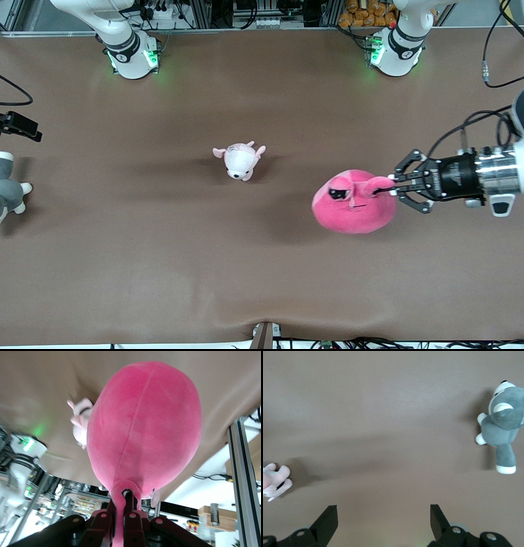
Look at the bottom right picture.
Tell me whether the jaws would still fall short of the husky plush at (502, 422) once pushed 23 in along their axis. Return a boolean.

False

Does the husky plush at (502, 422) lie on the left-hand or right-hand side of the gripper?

right

